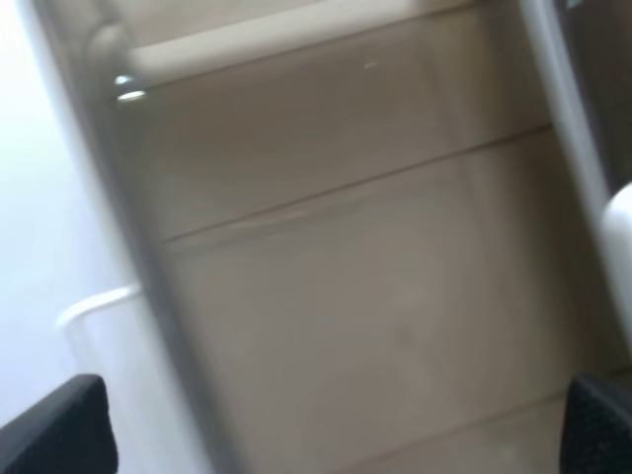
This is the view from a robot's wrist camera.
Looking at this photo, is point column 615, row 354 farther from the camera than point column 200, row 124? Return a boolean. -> True
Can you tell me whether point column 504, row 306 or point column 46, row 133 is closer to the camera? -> Point column 46, row 133, I think.
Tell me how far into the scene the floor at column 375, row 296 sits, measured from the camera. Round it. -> 29 centimeters from the camera.
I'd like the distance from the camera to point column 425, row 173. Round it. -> Roughly 29 centimeters from the viewpoint.
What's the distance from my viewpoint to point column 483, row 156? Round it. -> I'd estimate 29 centimeters.
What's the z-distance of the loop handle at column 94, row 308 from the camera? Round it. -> I'd say 27 centimeters.
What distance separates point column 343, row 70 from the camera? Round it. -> Roughly 28 centimeters from the viewpoint.
